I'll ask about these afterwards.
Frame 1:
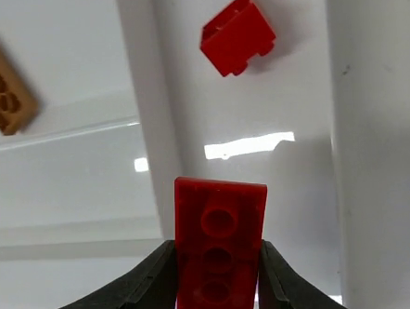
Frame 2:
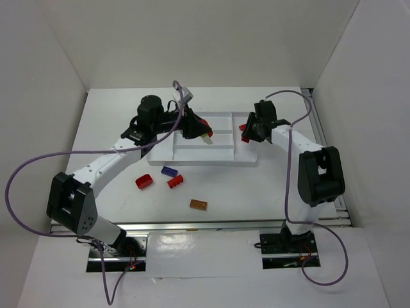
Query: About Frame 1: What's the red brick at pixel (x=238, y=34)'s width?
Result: Best guess: 0.032 m.
